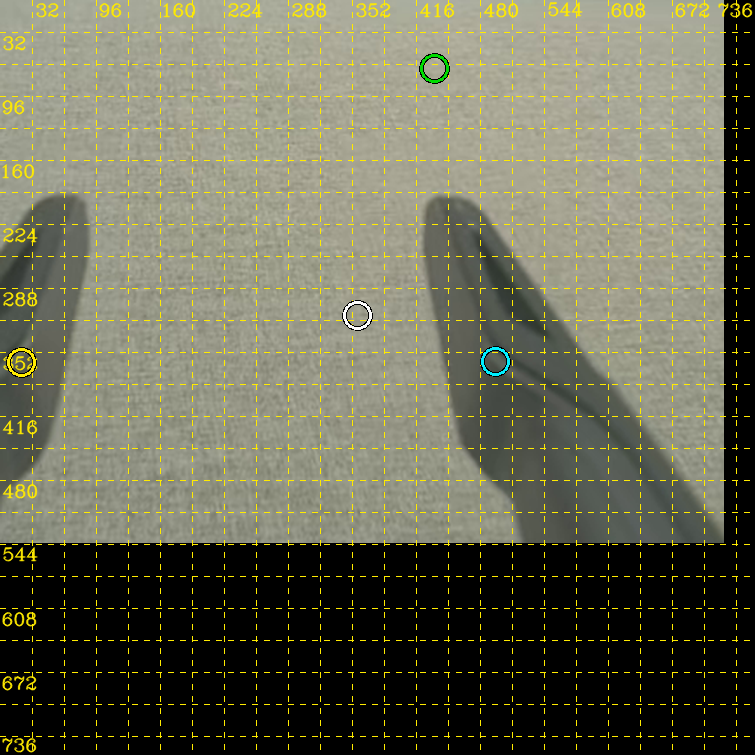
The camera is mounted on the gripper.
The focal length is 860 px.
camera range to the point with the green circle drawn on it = 37.1 cm
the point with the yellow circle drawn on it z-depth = 7.7 cm
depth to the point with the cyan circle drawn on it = 8.3 cm
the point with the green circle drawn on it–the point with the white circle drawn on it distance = 16.3 cm
